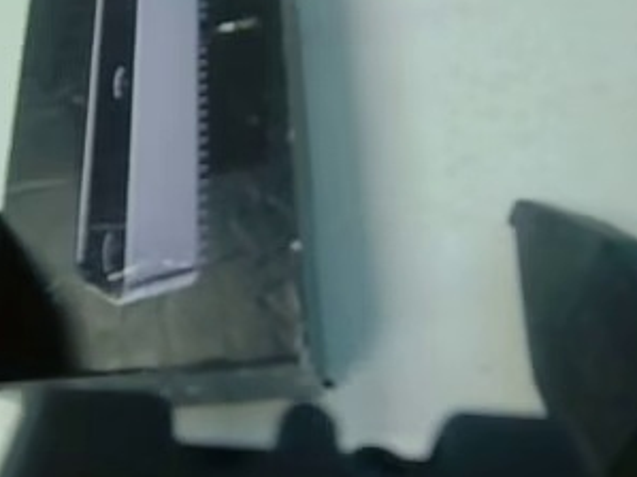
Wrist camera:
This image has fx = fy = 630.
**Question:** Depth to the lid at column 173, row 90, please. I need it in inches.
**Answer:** About 4.5 in

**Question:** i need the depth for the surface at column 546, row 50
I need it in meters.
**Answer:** About 0.131 m

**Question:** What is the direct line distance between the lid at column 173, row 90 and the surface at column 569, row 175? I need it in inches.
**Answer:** About 2.9 in

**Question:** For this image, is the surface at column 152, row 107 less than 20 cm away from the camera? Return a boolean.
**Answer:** True

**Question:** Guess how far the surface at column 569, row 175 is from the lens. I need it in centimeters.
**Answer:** About 11.8 cm

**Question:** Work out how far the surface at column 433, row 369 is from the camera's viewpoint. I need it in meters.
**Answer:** About 0.106 m

